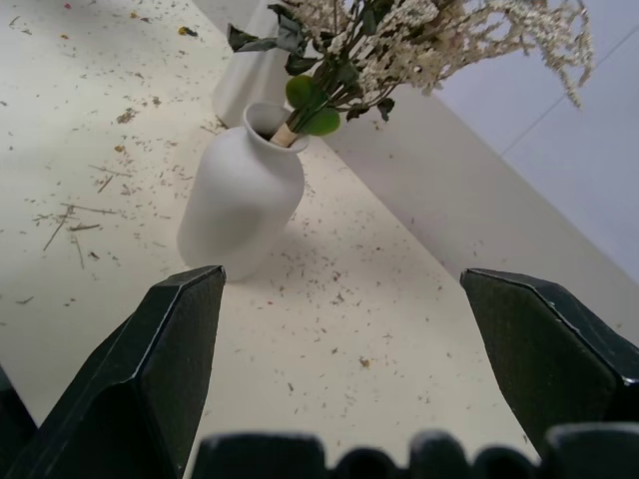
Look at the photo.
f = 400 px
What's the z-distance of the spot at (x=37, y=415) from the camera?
I'd estimate 8.8 in.
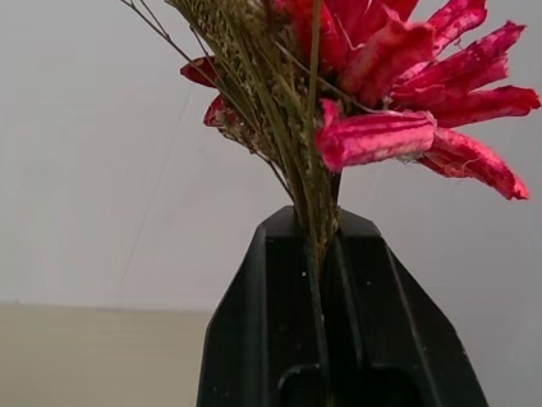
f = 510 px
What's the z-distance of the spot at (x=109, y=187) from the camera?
I'd estimate 21.3 in.
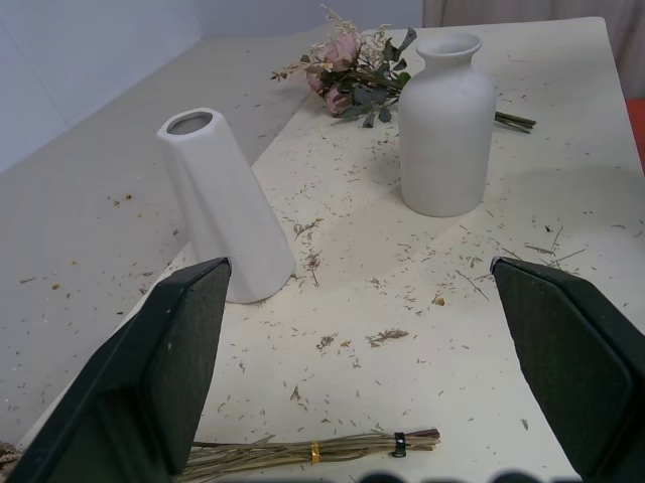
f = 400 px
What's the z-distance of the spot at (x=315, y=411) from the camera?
I'd estimate 9.7 in.
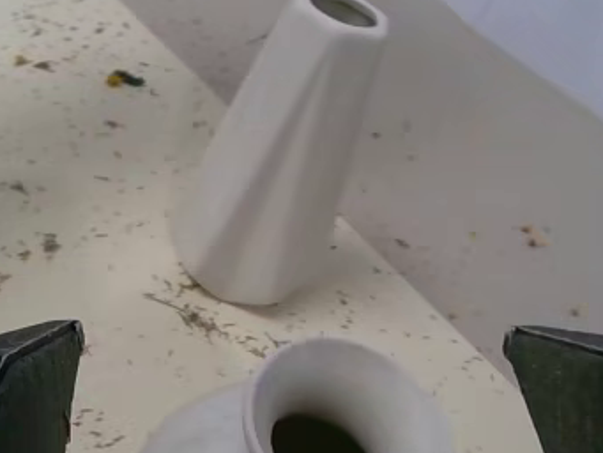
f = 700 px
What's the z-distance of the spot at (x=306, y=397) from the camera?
I'd estimate 6.0 in.
